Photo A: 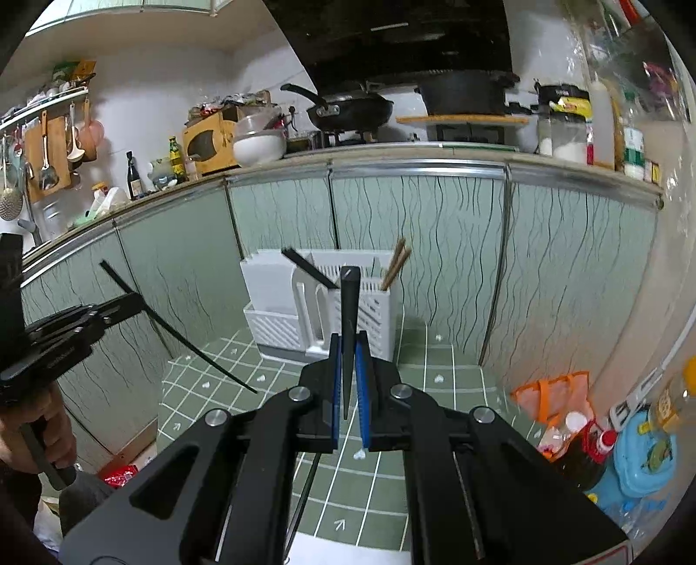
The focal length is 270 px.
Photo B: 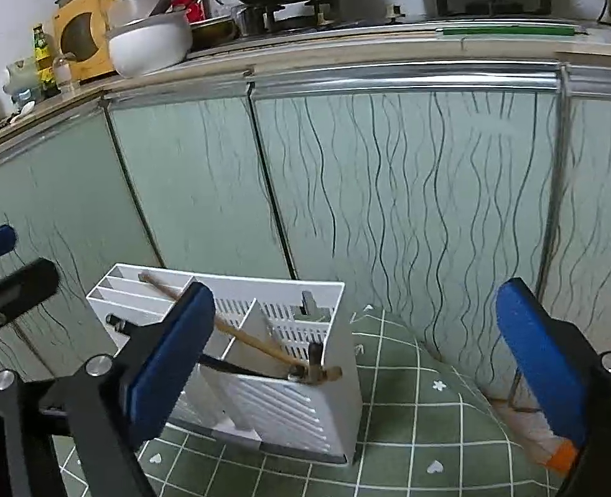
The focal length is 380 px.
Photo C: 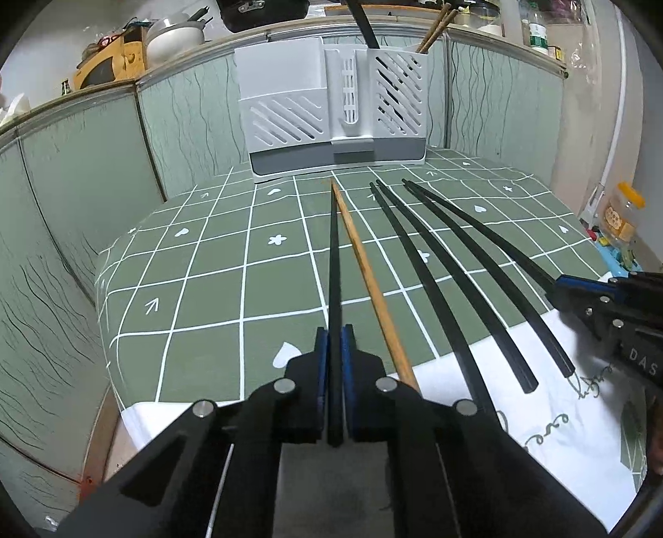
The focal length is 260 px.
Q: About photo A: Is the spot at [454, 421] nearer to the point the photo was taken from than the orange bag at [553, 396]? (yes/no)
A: yes
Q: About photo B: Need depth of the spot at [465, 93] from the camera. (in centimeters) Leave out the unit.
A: 40.0
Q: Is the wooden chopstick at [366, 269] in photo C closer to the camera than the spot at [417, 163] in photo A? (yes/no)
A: yes
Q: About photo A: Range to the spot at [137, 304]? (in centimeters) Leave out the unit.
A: 17.1
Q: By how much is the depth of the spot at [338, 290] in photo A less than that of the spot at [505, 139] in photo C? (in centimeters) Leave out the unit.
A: 20.9
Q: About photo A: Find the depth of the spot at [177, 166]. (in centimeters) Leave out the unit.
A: 109.4
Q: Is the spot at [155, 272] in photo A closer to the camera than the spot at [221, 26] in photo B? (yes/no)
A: yes
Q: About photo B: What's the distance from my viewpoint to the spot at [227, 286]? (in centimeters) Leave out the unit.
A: 32.9
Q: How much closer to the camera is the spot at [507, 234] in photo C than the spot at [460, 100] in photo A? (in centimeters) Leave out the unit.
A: 41.3
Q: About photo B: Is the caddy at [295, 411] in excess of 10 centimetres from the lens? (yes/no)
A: yes
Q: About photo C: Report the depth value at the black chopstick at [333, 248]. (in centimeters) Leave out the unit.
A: 18.5
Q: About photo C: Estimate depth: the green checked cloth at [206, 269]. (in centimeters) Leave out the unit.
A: 17.9
